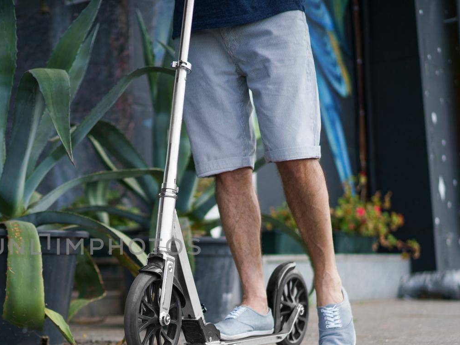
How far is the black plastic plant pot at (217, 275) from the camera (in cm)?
642.2
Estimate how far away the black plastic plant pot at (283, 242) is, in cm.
1093.0
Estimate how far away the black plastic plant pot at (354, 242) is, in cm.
1183.6
